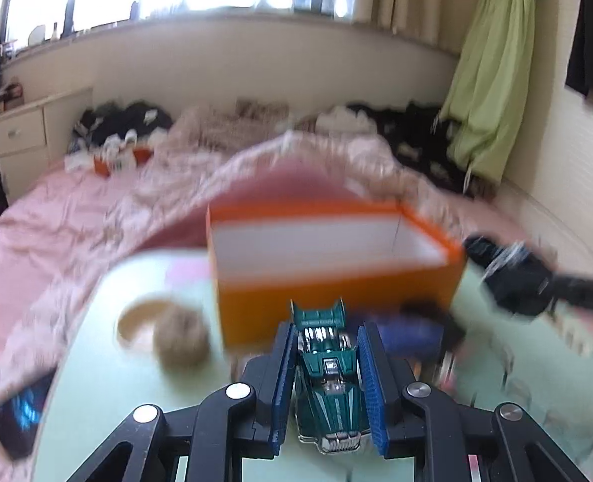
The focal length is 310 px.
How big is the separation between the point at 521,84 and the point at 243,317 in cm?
116.3

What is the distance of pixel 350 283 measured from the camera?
22.7cm

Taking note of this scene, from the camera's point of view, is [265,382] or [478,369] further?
[478,369]

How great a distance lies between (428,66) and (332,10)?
0.544 m

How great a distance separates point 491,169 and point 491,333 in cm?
91.1

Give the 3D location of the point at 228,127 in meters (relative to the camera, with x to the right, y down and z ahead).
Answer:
(-0.256, -0.419, 1.065)

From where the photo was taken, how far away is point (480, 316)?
289mm

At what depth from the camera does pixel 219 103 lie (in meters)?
1.289

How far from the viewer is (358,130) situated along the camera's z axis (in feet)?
3.617

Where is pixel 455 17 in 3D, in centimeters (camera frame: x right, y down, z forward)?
(71.6, -108.1, 102.7)

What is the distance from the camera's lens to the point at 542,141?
2.604ft

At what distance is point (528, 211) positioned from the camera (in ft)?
2.918

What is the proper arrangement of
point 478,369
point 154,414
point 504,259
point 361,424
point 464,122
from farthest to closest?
point 464,122 > point 478,369 > point 504,259 > point 361,424 > point 154,414

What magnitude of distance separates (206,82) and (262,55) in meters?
0.281

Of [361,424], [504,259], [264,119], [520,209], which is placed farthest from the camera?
[264,119]

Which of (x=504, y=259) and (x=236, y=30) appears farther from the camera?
(x=236, y=30)

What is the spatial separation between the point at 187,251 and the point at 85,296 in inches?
10.15

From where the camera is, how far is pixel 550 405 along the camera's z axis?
174 mm

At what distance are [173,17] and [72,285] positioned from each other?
1.265 m

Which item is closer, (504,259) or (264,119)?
(504,259)

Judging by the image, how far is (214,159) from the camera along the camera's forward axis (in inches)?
34.99

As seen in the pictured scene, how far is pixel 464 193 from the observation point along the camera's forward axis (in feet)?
3.294

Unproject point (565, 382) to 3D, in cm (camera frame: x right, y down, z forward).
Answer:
(26.7, 14.1, 19.4)
